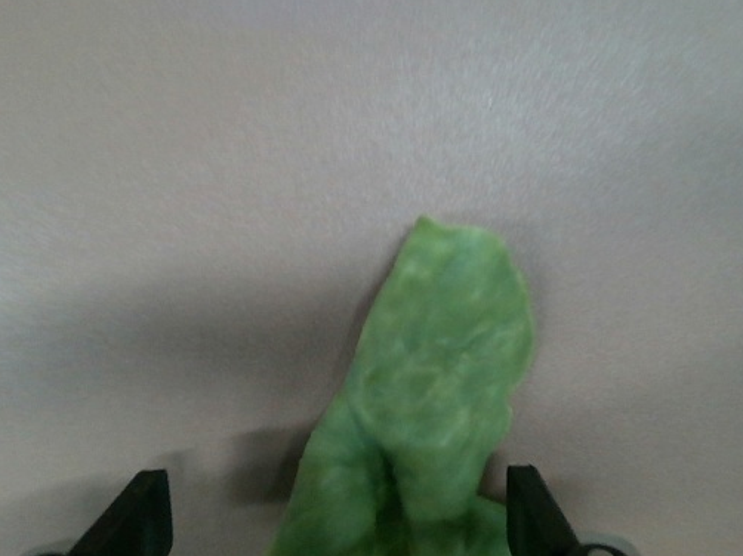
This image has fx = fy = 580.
<question>How far is the lettuce at pixel (x=427, y=416) from the end of the gripper fingers, in metres? Number only.</question>
<answer>0.037</answer>
